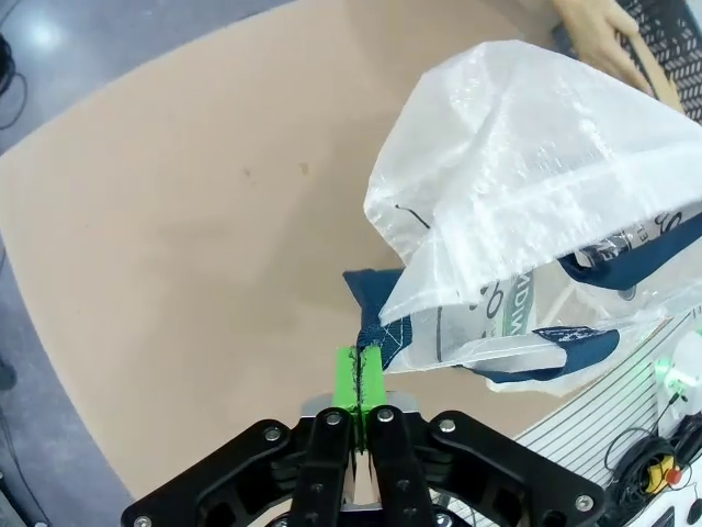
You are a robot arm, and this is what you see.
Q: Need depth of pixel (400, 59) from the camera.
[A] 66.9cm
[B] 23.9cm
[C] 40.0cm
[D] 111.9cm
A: C
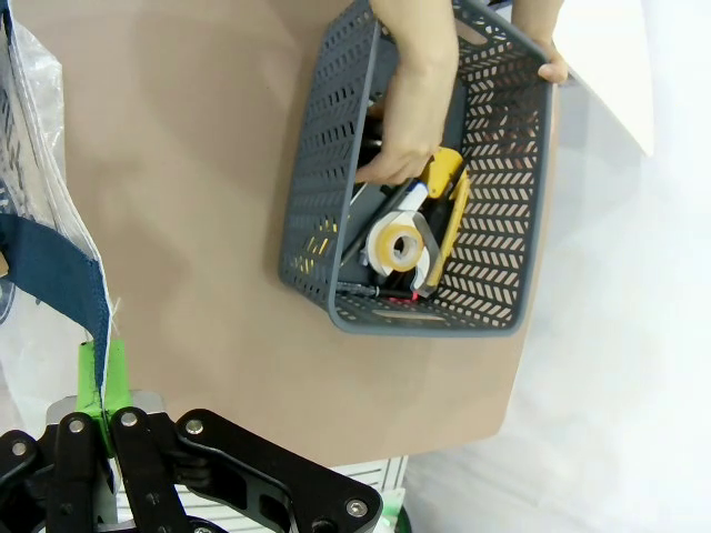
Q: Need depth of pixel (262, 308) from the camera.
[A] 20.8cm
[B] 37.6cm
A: B
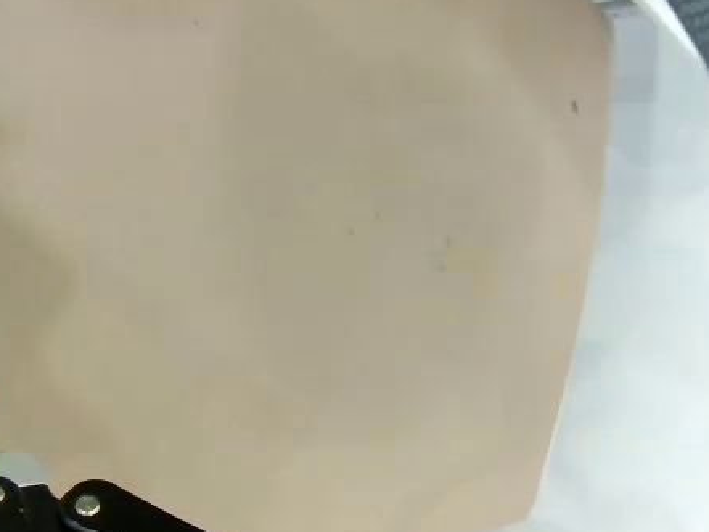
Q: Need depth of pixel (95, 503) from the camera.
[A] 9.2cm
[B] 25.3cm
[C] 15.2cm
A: A
